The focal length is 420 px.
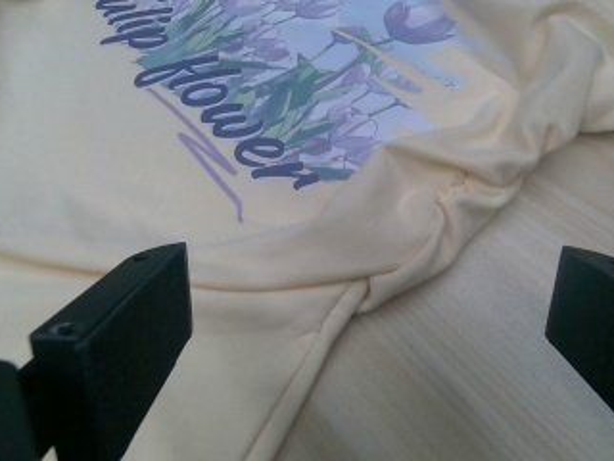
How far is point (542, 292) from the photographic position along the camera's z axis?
0.136m

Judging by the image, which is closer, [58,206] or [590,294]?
[590,294]

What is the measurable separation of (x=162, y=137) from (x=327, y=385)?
0.125 meters

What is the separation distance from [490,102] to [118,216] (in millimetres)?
160

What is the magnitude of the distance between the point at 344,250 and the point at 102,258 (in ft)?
0.293

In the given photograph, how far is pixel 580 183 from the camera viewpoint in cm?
15.6

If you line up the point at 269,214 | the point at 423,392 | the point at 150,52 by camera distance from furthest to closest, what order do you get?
1. the point at 150,52
2. the point at 269,214
3. the point at 423,392

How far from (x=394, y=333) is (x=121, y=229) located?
109 mm

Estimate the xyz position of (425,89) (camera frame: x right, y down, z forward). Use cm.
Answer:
(5.2, -6.1, 17.9)

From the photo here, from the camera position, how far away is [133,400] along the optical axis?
70 millimetres

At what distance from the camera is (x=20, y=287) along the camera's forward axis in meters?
0.154

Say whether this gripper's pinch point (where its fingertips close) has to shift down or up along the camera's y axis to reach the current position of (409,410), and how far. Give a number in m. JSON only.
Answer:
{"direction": "down", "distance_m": 0.045}

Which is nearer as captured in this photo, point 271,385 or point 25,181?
point 271,385

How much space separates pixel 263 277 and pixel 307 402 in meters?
0.043

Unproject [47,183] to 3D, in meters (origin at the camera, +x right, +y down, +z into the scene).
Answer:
(-0.108, -0.020, 0.178)

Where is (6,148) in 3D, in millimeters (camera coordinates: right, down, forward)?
(-133, -36, 191)

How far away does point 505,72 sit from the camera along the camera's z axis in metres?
0.182

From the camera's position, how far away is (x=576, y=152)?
163 millimetres

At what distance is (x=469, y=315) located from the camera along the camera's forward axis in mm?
135

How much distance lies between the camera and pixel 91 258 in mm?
158

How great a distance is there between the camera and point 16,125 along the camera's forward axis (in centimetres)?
19.7

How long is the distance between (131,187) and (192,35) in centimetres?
9.3

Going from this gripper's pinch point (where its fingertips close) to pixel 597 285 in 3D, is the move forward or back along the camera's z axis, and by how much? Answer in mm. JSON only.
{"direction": "back", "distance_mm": 36}

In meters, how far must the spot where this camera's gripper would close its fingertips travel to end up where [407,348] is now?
0.040

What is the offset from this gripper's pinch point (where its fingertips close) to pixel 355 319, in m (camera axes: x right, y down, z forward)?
(0.002, 0.021, 0.027)

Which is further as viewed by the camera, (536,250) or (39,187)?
(39,187)

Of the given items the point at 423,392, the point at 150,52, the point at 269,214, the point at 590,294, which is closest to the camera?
the point at 590,294
